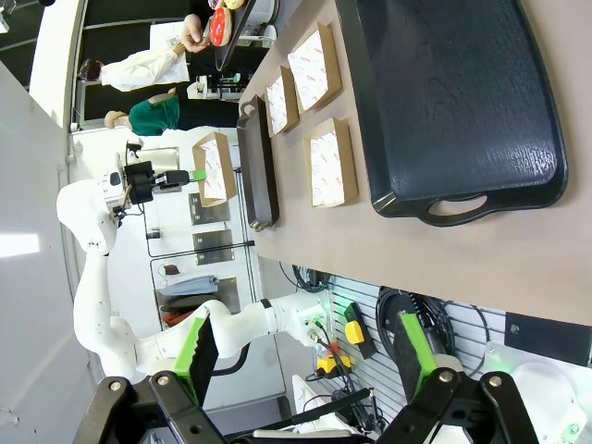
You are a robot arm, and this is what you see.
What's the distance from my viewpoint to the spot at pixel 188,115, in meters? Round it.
2.66 meters.

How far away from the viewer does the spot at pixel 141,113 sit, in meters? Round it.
2.41 meters.

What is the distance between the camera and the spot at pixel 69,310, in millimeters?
3027 millimeters.

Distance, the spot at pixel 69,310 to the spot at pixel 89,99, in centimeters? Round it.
259 centimeters.

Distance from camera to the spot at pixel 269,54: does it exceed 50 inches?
No.

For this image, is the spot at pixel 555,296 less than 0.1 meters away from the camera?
No.

